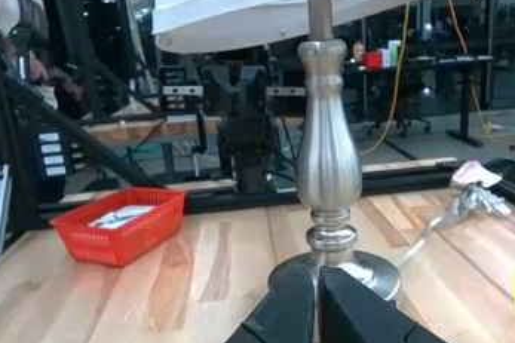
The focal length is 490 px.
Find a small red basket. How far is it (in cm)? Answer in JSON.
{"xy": [109, 247], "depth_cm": 57.9}
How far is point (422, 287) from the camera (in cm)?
49.5
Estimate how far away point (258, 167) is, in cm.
76.8
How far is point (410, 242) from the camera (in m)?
0.603
